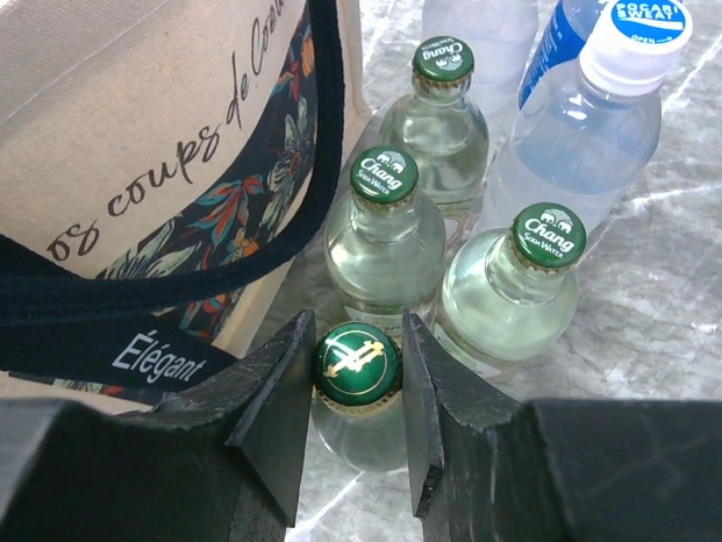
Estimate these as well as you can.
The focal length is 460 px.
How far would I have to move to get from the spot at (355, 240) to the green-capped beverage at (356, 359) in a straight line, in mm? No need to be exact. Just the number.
87
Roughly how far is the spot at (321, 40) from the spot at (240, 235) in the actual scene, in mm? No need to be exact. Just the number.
109
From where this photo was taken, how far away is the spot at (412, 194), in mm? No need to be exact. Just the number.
181
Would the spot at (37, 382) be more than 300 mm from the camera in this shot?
No
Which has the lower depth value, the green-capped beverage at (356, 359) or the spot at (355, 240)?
green-capped beverage at (356, 359)
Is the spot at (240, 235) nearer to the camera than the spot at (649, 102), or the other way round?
spot at (649, 102)
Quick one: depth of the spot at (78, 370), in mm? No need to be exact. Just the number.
183
